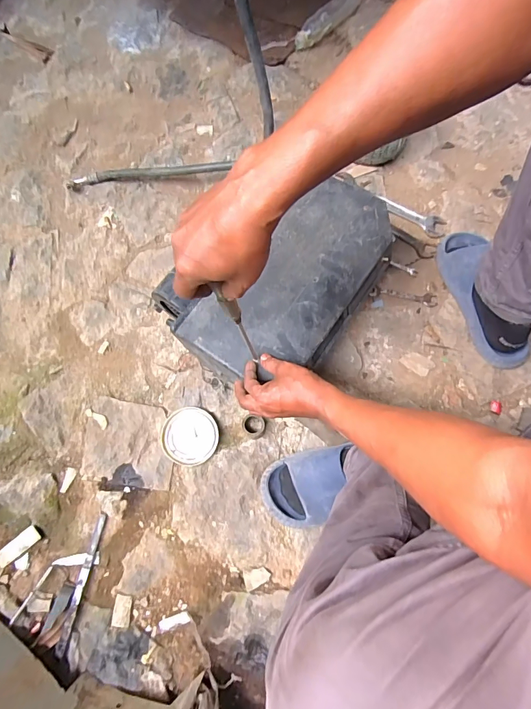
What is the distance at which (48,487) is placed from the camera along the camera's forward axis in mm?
694

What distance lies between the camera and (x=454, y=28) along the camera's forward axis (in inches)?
8.42

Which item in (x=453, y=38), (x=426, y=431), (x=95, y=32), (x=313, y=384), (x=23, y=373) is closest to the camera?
(x=453, y=38)

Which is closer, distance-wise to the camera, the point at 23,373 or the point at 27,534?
the point at 27,534

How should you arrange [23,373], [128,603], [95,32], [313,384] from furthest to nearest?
[95,32]
[23,373]
[128,603]
[313,384]

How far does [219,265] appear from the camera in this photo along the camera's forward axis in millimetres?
307

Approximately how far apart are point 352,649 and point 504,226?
61.7 cm

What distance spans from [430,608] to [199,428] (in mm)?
514

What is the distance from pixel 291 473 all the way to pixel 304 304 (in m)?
0.29

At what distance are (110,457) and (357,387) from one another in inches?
19.09

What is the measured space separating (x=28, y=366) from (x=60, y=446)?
0.610 feet

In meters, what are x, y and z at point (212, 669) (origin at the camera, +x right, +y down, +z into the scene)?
(-0.084, 0.498, 0.606)

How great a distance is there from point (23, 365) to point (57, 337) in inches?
3.39

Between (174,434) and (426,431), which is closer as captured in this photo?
(426,431)

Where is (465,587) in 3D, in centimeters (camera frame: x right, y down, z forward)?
(13.3, 15.4, 25.3)

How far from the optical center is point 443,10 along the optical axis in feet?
0.70

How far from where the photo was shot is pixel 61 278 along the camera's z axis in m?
0.82

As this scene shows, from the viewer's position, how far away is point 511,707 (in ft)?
0.69

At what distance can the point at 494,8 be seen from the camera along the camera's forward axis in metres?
0.21

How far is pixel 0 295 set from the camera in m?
0.81

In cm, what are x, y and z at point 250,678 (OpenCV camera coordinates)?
(-2.3, 51.6, 61.0)

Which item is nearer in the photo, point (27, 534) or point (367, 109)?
point (367, 109)

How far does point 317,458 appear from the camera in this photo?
634mm
